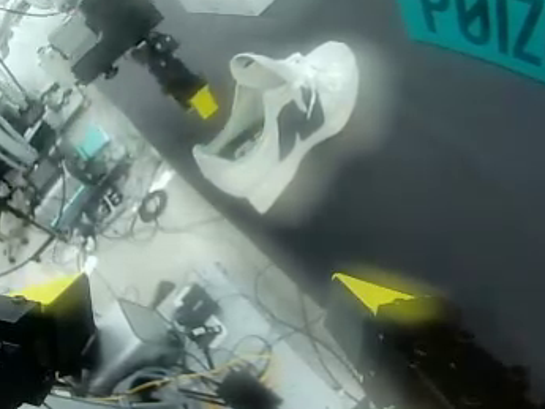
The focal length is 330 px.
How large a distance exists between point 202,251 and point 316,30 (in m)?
1.10

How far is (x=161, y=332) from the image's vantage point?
1.11 metres

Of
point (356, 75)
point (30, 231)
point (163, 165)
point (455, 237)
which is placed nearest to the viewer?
point (455, 237)

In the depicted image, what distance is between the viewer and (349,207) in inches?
15.52

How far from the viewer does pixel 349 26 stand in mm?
537

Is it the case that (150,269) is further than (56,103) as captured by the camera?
No

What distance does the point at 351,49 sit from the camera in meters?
0.51

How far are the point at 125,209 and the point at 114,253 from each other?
0.951 feet

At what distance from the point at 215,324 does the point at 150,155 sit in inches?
51.19

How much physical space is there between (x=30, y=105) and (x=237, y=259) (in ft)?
10.86

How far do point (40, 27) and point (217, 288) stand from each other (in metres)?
4.17

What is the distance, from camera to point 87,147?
213.8cm

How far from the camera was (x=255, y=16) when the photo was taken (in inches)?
27.90

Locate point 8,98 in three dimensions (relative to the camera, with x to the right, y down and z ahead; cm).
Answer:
(-324.6, -123.9, 304.0)

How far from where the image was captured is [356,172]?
1.344 ft

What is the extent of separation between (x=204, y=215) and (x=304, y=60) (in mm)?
1188

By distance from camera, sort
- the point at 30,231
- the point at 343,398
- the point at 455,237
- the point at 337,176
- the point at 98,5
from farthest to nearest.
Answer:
1. the point at 30,231
2. the point at 343,398
3. the point at 337,176
4. the point at 455,237
5. the point at 98,5

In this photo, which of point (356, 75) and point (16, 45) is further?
point (16, 45)

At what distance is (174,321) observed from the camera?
1.15 meters

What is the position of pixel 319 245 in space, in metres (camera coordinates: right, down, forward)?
(0.056, 0.049, 0.391)

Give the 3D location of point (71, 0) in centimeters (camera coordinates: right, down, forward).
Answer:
(-19.9, -20.5, 24.7)

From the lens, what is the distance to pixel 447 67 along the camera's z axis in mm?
405

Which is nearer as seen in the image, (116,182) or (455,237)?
(455,237)
